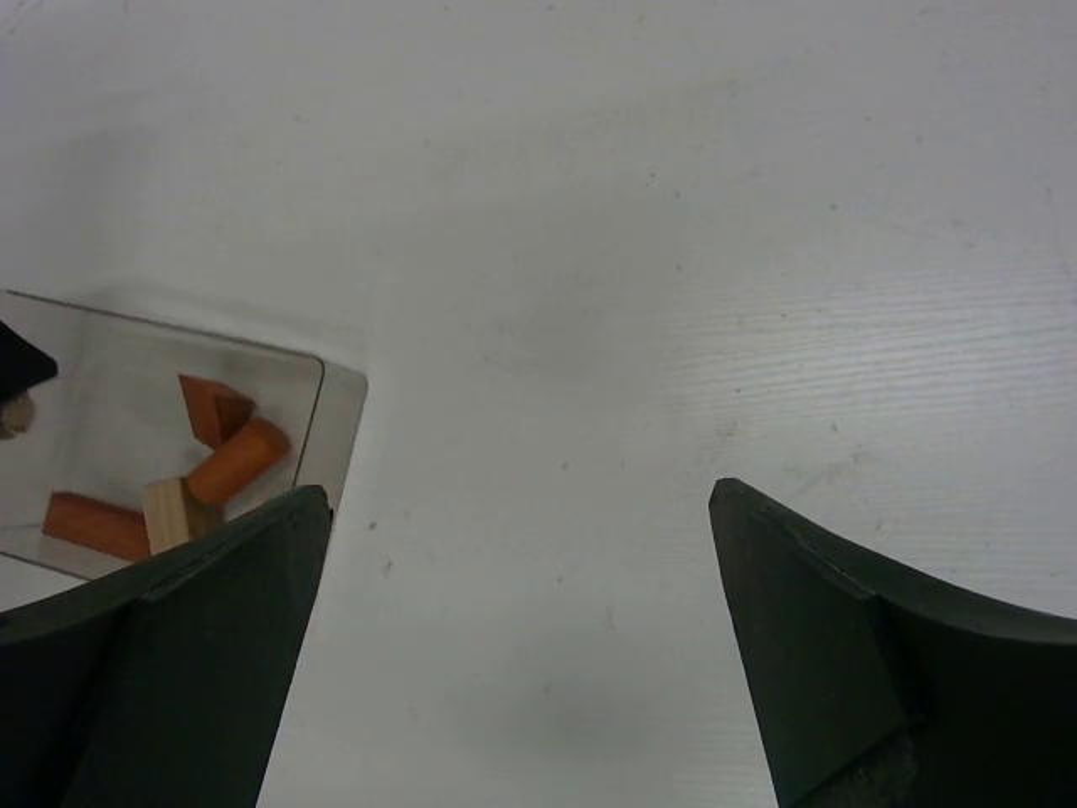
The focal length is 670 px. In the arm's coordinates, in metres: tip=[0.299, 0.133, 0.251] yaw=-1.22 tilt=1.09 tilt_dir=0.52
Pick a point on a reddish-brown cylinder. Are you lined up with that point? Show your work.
Reddish-brown cylinder: at (259, 445)
Spot straight below the gripper: (661, 518)
Gap right in the picture ≈ -0.249 m
Gap up in the picture ≈ 0.050 m
Picture right, in the arm's axes = (cos(yaw), sin(yaw)) = (cos(-1.22), sin(-1.22)) = (0.344, -0.939)
Picture up, in the arm's axes = (-sin(yaw), cos(yaw)) = (0.939, 0.344)
Move = gap right × picture right + gap up × picture up = -0.249 × (0.344, -0.939) + 0.050 × (0.939, 0.344) = (-0.039, 0.251) m
Target = tip + move = (0.299, 0.133) + (-0.039, 0.251) = (0.260, 0.384) m
Length of the move = √((-0.039)² + 0.251²) = 0.254 m
Lined up (within 0.02 m)? 0.254 ≥ 0.02, so no
